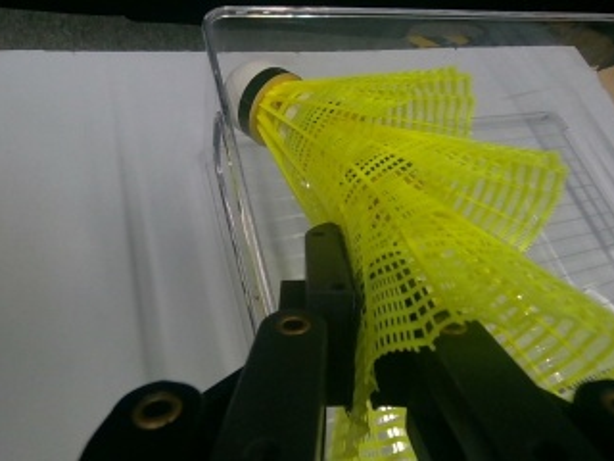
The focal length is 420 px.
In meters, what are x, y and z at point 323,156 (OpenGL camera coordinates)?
(0.004, 0.020, -0.111)

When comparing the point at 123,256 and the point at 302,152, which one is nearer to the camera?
the point at 302,152

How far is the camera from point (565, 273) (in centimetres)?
23.6

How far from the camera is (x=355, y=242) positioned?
9.0cm

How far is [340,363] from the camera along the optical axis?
0.259 feet

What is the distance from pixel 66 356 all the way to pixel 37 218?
2.41 inches

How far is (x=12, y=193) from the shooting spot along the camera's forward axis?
180mm

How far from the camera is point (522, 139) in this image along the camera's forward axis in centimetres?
27.8

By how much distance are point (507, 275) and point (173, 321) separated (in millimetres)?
137

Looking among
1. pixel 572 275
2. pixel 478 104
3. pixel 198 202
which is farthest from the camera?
pixel 478 104

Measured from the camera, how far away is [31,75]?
207mm

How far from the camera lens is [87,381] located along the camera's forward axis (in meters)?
0.157

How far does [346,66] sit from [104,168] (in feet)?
0.521

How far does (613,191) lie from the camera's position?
27.9 cm

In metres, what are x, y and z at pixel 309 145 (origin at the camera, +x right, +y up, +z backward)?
(0.001, 0.024, -0.116)

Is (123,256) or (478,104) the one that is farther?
(478,104)

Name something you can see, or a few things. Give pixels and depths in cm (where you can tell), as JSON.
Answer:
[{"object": "white tabletop", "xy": [50, 193], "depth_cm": 18.4}, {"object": "cork nose", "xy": [250, 89], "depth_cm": 13.5}, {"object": "yellow plastic shuttlecock", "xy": [405, 202], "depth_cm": 9.1}, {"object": "clear plastic bin", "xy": [227, 193]}]
